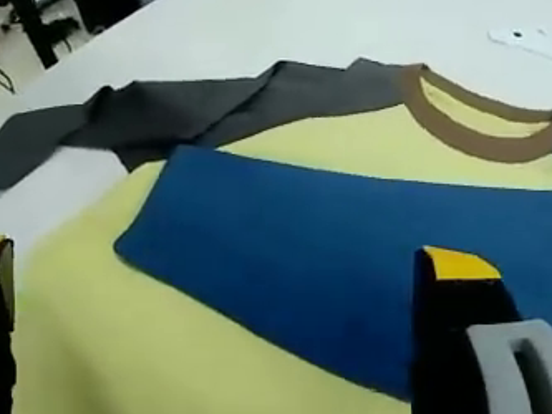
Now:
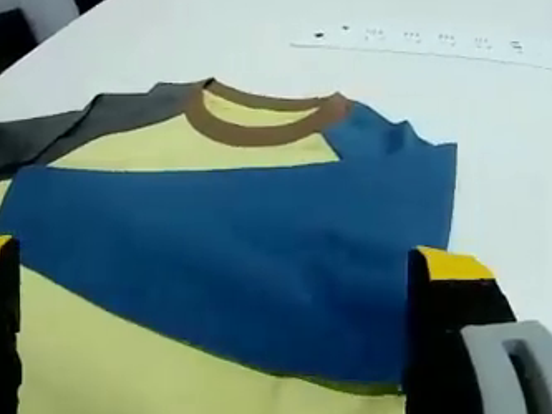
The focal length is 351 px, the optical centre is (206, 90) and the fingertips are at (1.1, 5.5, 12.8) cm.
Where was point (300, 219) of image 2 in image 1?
[550, 253]
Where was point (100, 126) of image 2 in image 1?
[290, 104]
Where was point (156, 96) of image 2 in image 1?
[361, 76]
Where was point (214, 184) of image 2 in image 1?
[460, 202]
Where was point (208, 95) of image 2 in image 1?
[425, 84]
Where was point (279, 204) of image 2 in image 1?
[530, 234]
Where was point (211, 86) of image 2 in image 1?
[425, 74]
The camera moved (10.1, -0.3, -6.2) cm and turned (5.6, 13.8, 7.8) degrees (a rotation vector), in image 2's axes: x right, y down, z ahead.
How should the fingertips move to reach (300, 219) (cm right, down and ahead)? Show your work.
Match in image 1: (550, 253)
Lens distortion: too large to triangulate
Estimated depth ~ 18.6 cm
Right of the camera ~ 5.4 cm
Down from the camera ~ 7.4 cm
Offset = (right, down, depth) - fingertips = (5.4, 7.4, 18.6) - (1.1, 5.5, 12.8) = (4.3, 1.9, 5.8) cm
Between the fingers? no
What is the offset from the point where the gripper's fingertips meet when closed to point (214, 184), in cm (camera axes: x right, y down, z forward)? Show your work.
Match in image 1: (460, 202)
Lens distortion: too large to triangulate
Estimated depth ~ 22.5 cm
Right of the camera ~ 0.6 cm
Down from the camera ~ 6.2 cm
Offset = (right, down, depth) - fingertips = (0.6, 6.2, 22.5) - (1.1, 5.5, 12.8) = (-0.5, 0.7, 9.7) cm
Between the fingers? no
